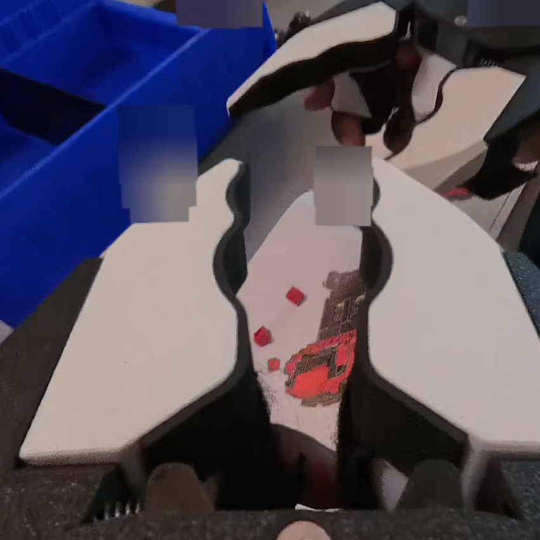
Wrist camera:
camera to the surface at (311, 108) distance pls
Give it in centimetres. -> 25.2
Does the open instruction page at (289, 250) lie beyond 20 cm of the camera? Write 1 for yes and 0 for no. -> 1
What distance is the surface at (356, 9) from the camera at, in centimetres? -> 22.6
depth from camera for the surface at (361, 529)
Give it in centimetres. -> 5.5
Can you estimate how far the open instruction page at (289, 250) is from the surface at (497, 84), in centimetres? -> 18.2
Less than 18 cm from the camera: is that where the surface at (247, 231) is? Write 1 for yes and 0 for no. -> 0
